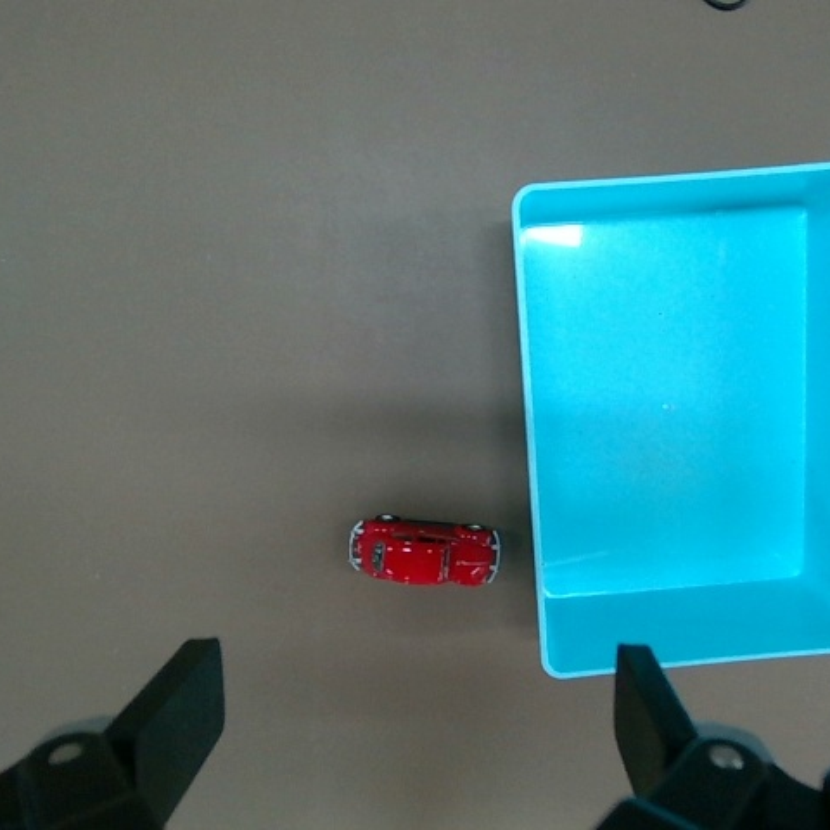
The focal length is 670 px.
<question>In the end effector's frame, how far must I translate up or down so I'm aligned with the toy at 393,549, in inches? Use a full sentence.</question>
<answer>The TCP, moving up or down in the gripper frame to center on the toy at 393,549, needs to go 3.0 in down.</answer>
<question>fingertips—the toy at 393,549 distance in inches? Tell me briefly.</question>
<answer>Distance from the fingertips to the toy at 393,549: 13.4 in.</answer>
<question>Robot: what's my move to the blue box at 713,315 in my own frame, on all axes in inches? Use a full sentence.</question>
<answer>Measured from the fingertips in the gripper frame, the blue box lies 7.9 in to the right, 3.8 in up and 14.0 in forward.</answer>
